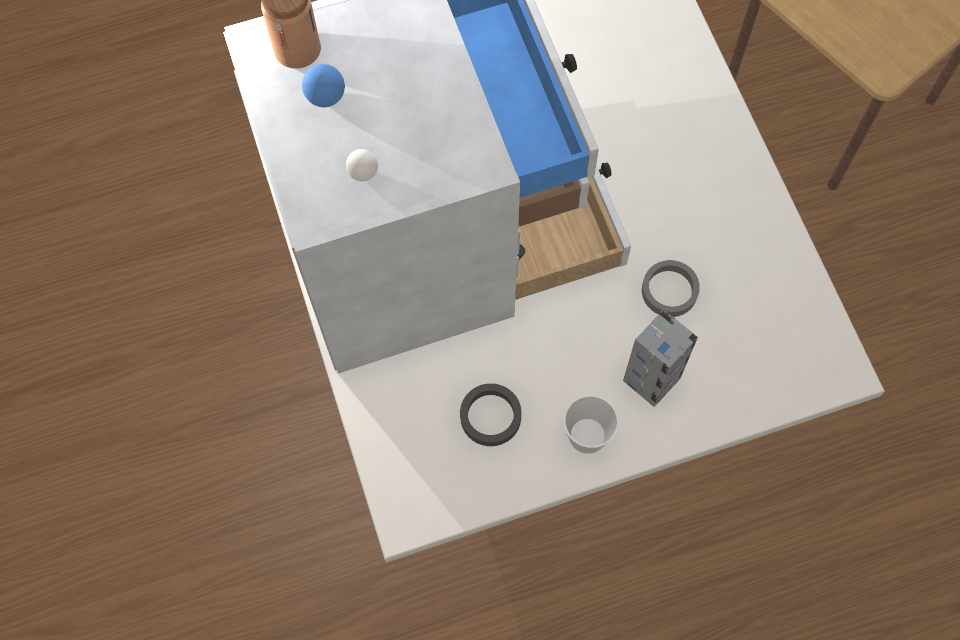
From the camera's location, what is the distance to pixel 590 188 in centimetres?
214.0

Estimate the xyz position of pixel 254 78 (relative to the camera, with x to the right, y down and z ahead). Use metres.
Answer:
(-0.315, -0.337, 1.744)

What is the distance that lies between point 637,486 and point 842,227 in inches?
34.20

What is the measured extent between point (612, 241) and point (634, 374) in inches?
9.38

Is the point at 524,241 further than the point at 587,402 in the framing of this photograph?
Yes

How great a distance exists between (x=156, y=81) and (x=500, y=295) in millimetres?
1719

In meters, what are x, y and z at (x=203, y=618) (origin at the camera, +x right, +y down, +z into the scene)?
(-0.626, 0.676, 2.829)

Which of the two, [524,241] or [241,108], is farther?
[241,108]

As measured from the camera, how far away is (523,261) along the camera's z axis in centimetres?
214.8

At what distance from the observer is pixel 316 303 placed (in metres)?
1.812

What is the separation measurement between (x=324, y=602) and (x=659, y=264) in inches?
47.79

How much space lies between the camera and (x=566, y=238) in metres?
2.164

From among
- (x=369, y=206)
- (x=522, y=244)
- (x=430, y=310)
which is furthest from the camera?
(x=522, y=244)

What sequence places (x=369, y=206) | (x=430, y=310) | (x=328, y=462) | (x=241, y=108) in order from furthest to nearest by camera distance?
(x=241, y=108), (x=328, y=462), (x=430, y=310), (x=369, y=206)

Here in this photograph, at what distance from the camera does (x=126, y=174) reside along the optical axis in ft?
10.671

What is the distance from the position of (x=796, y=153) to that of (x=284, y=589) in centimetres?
169.6

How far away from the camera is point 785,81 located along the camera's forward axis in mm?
3336

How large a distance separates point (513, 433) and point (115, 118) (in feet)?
5.874

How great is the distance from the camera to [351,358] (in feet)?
6.734

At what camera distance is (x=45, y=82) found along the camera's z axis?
132.23 inches

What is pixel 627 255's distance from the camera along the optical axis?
2.108 m

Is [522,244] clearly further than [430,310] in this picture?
Yes

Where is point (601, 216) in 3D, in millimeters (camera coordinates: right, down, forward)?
(207, -176, 2126)
